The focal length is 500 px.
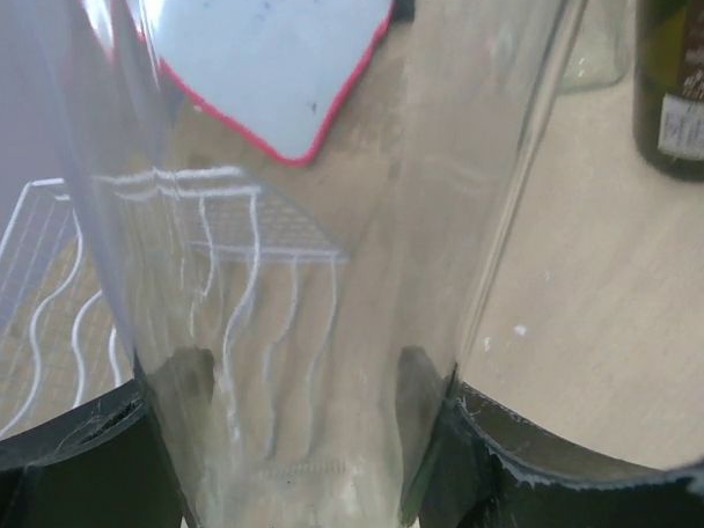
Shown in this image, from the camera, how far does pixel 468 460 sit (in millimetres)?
76

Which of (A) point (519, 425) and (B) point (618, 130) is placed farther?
(B) point (618, 130)

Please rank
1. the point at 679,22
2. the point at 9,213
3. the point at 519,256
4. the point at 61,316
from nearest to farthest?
the point at 679,22 < the point at 519,256 < the point at 61,316 < the point at 9,213

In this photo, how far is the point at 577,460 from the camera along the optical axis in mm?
68

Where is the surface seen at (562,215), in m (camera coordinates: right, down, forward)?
(0.134, -0.030, 0.323)

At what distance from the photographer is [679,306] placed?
0.908ft

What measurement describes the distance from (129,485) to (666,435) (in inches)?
10.65

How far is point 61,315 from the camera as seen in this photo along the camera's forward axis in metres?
0.38

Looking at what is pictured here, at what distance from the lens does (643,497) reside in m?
0.04

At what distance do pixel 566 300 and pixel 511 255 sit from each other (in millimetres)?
46

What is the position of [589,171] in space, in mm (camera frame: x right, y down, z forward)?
(152, -59, 326)

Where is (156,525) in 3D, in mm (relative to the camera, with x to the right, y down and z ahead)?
(-38, 51, 94)

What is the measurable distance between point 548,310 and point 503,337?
31 mm

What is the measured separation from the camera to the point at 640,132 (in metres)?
0.28

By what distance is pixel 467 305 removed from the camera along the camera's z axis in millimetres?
338

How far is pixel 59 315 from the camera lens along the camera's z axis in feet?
1.23

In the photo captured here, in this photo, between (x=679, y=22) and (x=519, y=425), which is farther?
(x=679, y=22)

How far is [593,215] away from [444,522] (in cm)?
27.2

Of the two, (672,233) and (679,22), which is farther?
(672,233)

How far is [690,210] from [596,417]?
131 millimetres

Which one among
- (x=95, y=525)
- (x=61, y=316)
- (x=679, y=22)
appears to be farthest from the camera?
(x=61, y=316)

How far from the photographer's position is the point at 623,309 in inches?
11.34

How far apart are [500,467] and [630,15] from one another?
39.0 cm
